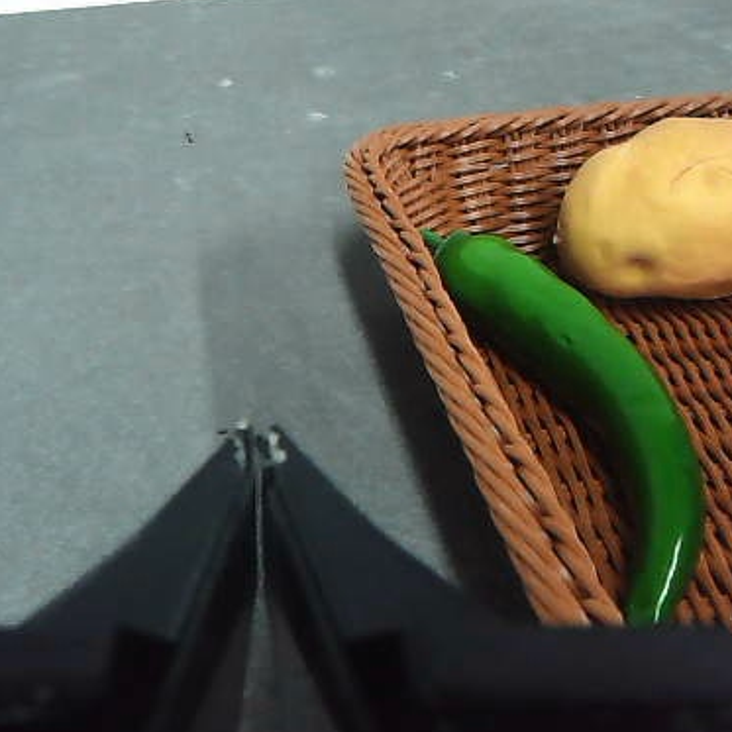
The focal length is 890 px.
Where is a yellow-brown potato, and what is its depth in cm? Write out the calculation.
Location: (685, 210)
Endpoints: (690, 118), (690, 297)
Apparent size = 297 - 118 = 179 px
True size ≈ 6.3 cm
Distance from the camera = focal length · true size / apparent size = 890 · 6.3 / 179 = 31.3 cm
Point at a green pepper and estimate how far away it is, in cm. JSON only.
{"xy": [511, 299], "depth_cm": 29.2}
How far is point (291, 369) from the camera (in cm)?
32.5
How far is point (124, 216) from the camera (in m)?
0.423
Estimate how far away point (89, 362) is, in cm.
33.6
